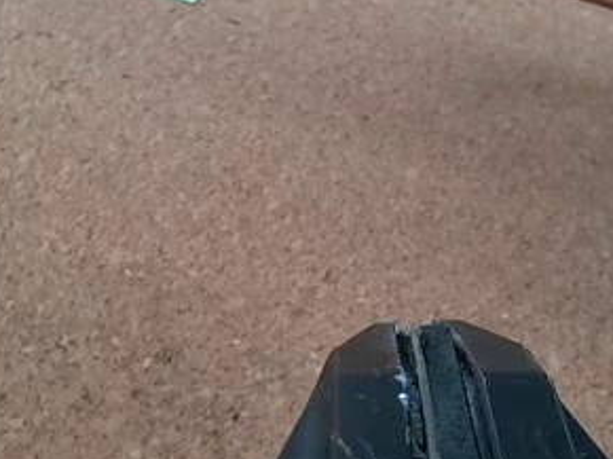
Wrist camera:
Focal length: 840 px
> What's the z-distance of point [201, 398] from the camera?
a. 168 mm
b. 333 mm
a
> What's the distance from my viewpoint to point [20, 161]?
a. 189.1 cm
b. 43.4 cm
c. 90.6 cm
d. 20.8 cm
d
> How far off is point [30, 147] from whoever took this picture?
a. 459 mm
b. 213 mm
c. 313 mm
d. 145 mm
b
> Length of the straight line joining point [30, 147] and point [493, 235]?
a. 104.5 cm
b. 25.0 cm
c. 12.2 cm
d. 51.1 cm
c
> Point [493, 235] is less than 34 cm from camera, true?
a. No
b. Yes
b
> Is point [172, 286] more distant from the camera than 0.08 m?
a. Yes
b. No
a
